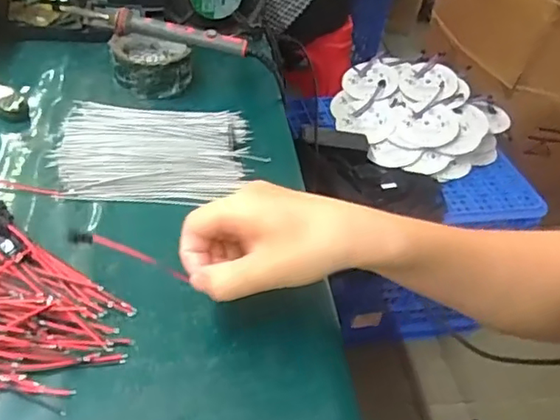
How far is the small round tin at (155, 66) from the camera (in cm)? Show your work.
Opposite edges: (112, 65), (192, 65)
True size ≈ 8.4 cm
Size in the image = 192 − 112 = 80 px
Focal length ≈ 560 px
Depth = focal length × true size ÷ size in the image = 560 × 8.4 ÷ 80 = 58.8 cm
